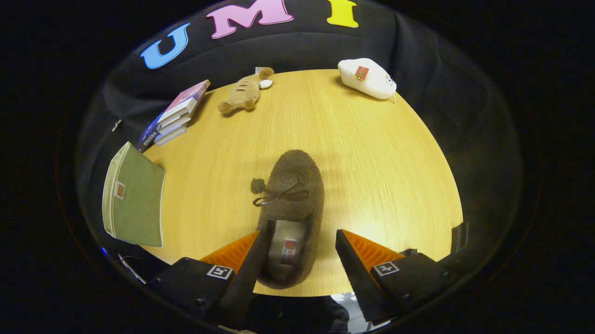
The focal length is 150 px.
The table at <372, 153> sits 280 millimetres from the camera.
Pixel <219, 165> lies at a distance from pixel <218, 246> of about 202 millimetres.
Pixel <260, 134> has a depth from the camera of 340 millimetres.
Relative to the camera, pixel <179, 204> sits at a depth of 277 millimetres.
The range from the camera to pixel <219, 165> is 312 millimetres.
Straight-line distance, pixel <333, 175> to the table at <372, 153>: 99 millimetres.
